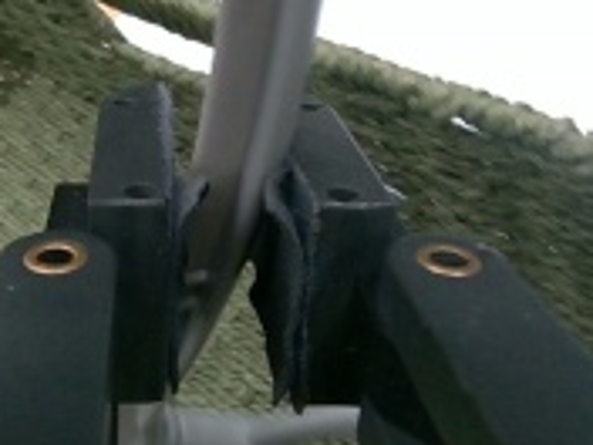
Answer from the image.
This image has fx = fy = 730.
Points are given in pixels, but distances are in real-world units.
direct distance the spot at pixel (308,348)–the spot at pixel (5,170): 28.0 centimetres
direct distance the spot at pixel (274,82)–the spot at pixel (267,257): 2.3 centimetres
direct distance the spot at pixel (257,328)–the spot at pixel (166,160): 17.6 centimetres
